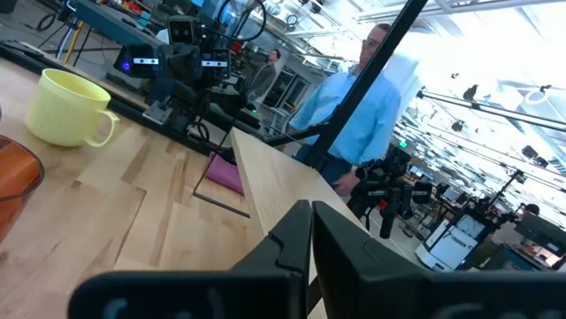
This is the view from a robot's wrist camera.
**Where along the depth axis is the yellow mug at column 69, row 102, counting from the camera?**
~39.0 cm

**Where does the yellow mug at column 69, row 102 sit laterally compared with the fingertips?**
left 30.9 cm

